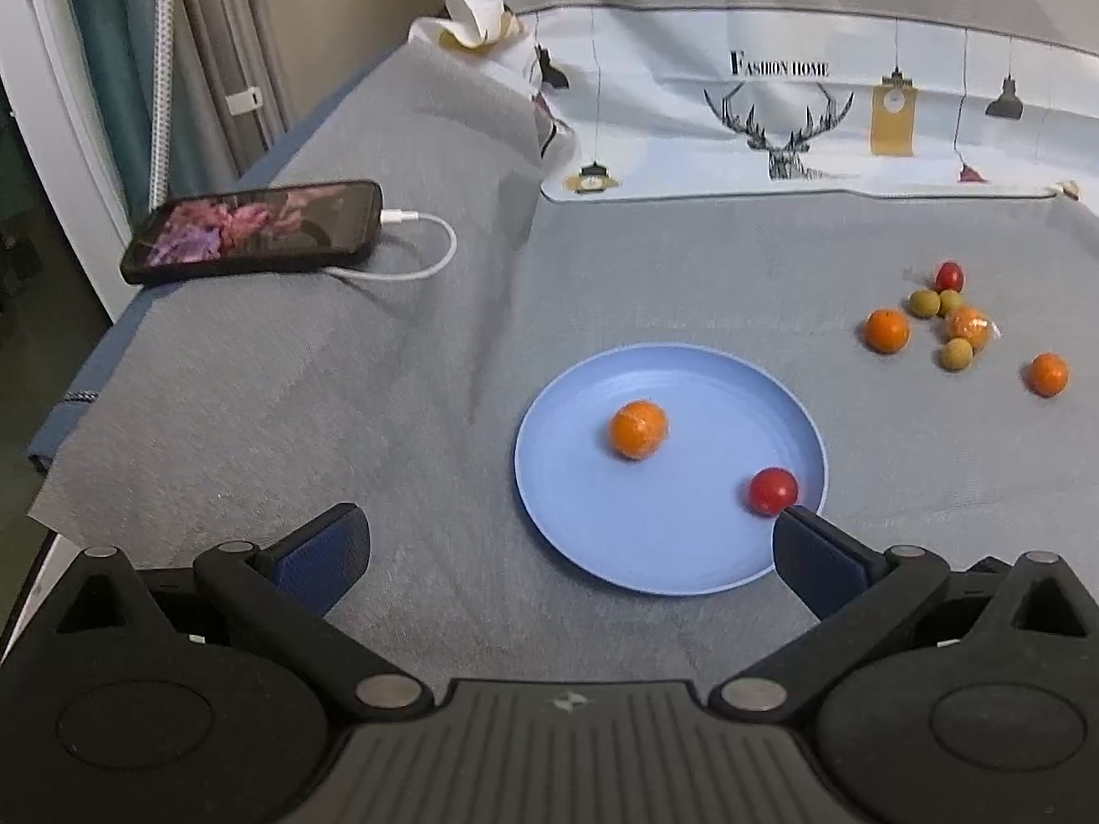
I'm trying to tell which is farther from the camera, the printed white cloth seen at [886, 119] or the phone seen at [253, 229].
the printed white cloth

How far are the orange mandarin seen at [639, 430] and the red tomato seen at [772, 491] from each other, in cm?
approximately 9.2 centimeters

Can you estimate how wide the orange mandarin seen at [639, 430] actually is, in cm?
approximately 4.2 centimeters

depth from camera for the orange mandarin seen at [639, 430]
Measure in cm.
approximately 39.0 centimeters

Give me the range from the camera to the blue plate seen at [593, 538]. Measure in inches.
approximately 14.1 inches

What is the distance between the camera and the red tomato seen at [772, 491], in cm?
approximately 36.1 centimeters

